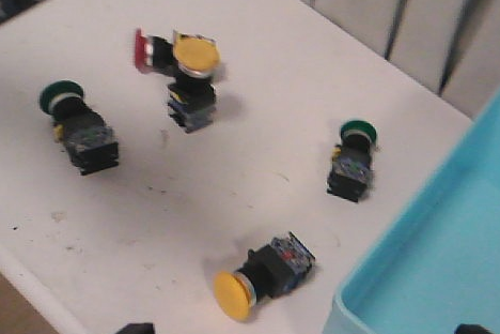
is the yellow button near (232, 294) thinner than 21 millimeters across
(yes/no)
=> no
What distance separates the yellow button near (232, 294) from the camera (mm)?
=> 393
